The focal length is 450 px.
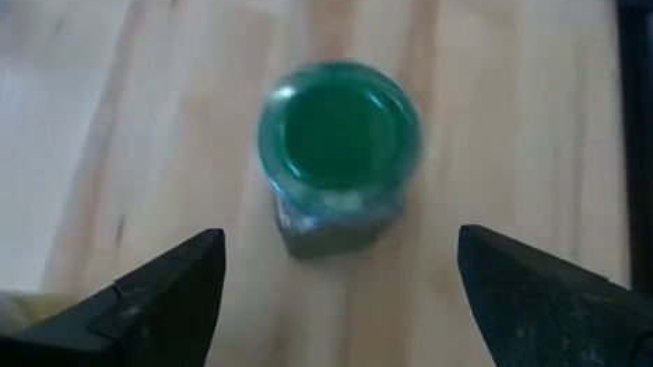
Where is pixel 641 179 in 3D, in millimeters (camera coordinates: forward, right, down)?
(238, 158, -2)

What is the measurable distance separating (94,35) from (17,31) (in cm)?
4.6

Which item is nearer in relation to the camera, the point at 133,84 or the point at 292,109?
the point at 292,109

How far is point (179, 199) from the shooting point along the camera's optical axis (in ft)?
0.737

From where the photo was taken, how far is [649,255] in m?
0.228

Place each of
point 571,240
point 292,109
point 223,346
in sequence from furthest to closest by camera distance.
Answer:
point 571,240 → point 223,346 → point 292,109

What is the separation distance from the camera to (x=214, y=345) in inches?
8.19

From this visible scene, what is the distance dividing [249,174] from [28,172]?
0.116 meters

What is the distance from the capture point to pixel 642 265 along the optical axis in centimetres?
22.7

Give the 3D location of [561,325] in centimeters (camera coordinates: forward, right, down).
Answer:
(7.3, 3.6, 2.2)

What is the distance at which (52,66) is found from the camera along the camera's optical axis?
0.788 ft

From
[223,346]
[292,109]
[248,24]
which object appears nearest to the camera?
[292,109]

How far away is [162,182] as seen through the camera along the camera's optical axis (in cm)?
22.6

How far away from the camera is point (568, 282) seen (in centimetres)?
7.6

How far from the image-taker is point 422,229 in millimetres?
226

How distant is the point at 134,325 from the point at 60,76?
230 mm

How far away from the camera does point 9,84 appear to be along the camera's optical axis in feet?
0.775

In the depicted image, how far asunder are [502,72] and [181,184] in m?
0.182

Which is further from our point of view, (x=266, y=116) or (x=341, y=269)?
(x=341, y=269)

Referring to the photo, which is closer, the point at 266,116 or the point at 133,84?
the point at 266,116

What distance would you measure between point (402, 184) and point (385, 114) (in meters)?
0.020

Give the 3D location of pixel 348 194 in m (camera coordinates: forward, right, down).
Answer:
(0.119, 0.006, 0.003)

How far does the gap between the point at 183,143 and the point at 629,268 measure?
0.747ft
